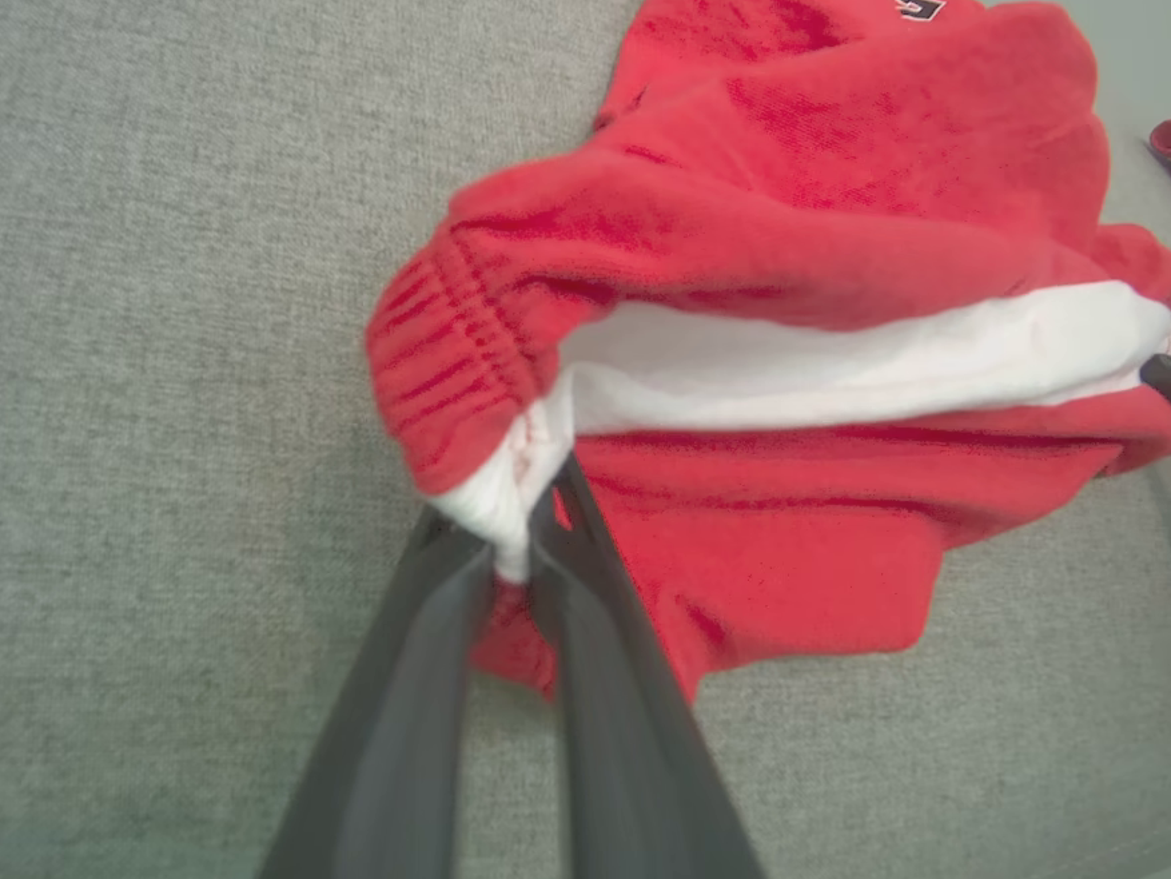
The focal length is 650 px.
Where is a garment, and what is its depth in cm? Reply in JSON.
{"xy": [839, 418], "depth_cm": 13.2}
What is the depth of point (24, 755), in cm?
9.1
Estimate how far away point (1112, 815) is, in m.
0.167
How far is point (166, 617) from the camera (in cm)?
10.2
